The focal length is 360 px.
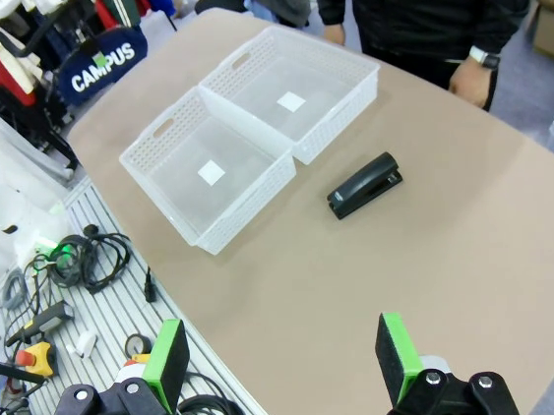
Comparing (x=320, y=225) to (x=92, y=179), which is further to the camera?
(x=92, y=179)

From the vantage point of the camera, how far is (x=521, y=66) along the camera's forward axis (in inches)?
64.02

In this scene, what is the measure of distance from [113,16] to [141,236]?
1.57m

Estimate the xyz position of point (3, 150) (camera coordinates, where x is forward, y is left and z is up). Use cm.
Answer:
(149.1, 145.1, 31.8)

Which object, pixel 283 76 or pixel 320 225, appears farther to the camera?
pixel 283 76

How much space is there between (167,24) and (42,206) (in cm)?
195.1

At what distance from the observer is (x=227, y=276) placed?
0.54 m

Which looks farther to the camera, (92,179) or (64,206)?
(64,206)

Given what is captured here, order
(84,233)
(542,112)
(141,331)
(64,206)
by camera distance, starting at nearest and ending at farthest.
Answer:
(141,331) < (84,233) < (64,206) < (542,112)

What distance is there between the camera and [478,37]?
1.827 ft

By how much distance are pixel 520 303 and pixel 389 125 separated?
0.36 meters

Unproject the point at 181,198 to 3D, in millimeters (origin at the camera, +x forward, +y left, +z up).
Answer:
(647, 177, 18)

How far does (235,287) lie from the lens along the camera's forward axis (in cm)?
52.9

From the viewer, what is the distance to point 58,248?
832 millimetres

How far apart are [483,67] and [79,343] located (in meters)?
1.04

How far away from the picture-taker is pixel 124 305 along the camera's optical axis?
0.74m

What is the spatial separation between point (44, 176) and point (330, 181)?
2.00m

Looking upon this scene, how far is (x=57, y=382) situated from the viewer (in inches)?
27.00

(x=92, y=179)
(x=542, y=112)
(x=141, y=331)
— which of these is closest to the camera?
(x=141, y=331)

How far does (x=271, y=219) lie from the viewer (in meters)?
0.57

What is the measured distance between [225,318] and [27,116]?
201.6 centimetres

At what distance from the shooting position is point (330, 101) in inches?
25.52

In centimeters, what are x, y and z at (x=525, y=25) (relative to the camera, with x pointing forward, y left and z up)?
(177.5, -168.2, 126.3)
